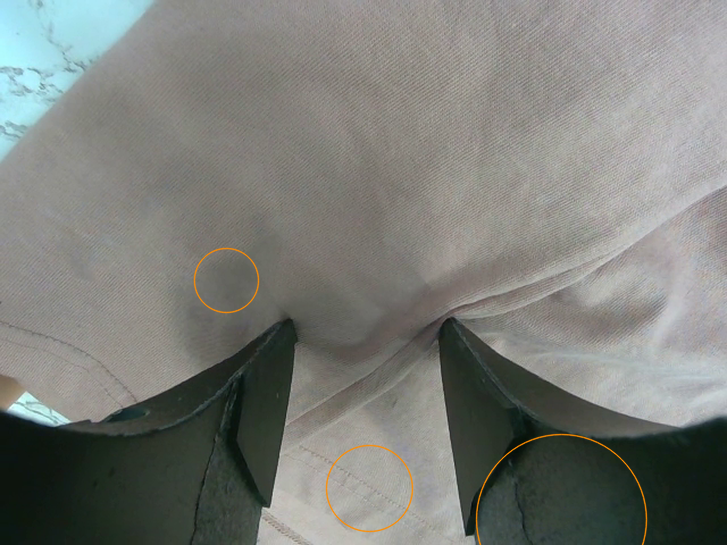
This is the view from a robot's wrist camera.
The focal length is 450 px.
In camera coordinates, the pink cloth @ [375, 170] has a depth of twelve centimetres.
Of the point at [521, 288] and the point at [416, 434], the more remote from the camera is the point at [416, 434].
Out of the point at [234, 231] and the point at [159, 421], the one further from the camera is the point at [234, 231].
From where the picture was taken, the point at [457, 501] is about nineteen centimetres away.
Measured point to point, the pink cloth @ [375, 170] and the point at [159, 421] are eight centimetres apart.
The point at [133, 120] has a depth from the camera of twelve centimetres.
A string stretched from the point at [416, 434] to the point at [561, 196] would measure eleven centimetres.
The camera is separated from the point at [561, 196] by twelve centimetres.
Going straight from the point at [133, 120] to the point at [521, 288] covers twelve centimetres.
